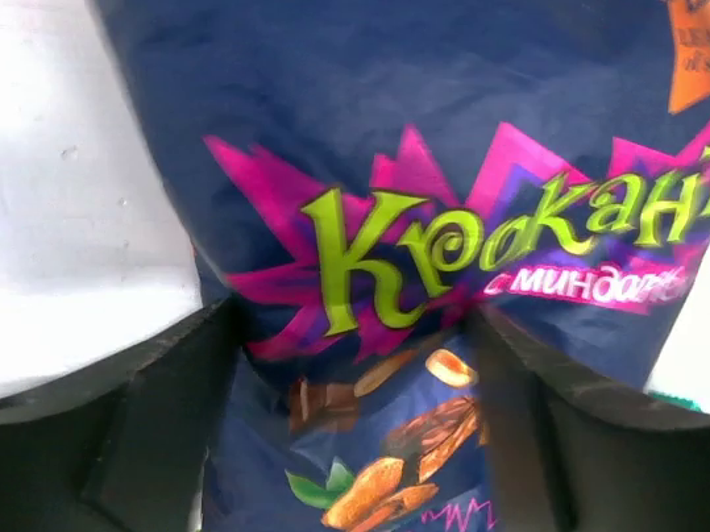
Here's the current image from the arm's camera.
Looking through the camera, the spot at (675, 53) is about 111 mm away.
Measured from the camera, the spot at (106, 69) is 143 mm away.
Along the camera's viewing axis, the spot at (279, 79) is 97 mm out.
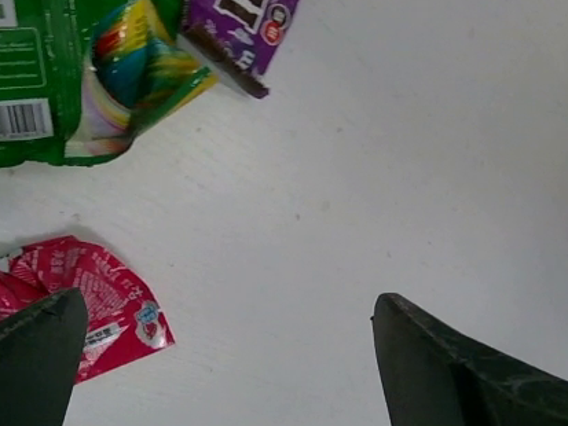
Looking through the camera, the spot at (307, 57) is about 295 mm away.
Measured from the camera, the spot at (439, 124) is 360 mm away.
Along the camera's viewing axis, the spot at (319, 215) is 322 mm out.
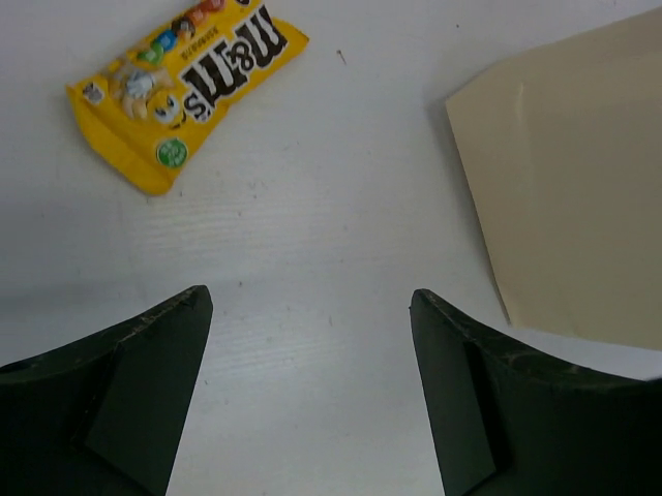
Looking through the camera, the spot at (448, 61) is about 315 mm away.
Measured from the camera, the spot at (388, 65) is 290 mm away.
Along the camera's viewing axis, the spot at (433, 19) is 307 mm out.
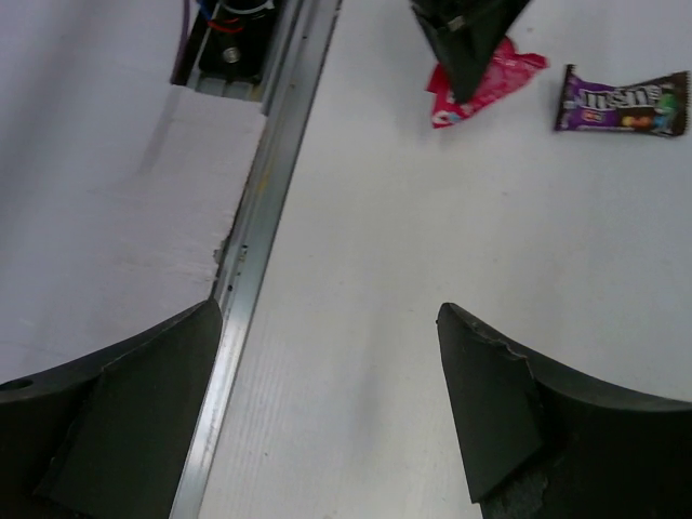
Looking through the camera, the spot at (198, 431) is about 347 mm away.
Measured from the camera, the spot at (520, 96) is 429 mm away.
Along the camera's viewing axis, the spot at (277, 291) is 378 mm out.
